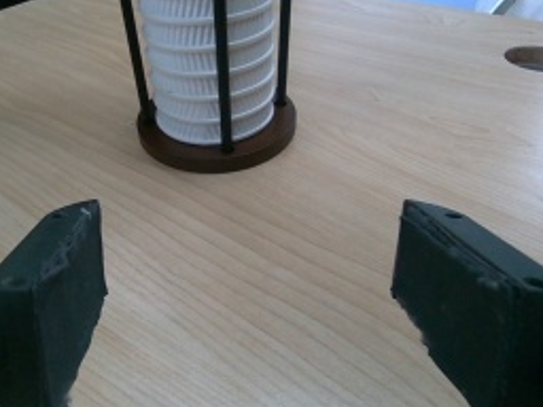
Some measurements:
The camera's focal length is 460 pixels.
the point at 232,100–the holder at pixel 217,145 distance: 3.3 centimetres
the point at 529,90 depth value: 35.5 centimetres
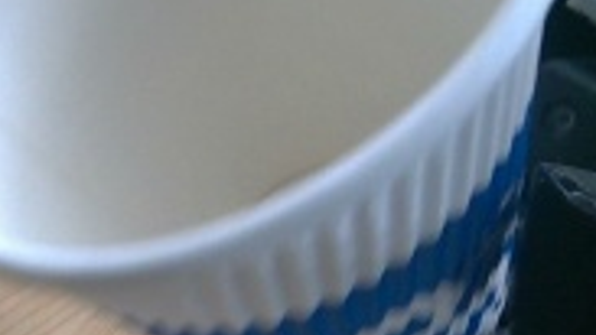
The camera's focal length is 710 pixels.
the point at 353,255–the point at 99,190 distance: 5.2 centimetres
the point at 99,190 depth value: 10.9 centimetres
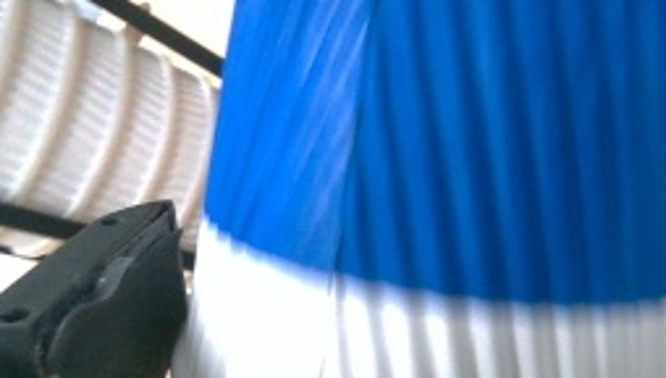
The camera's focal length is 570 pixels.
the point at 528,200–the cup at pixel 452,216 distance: 0.7 centimetres
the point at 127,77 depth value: 17.1 centimetres
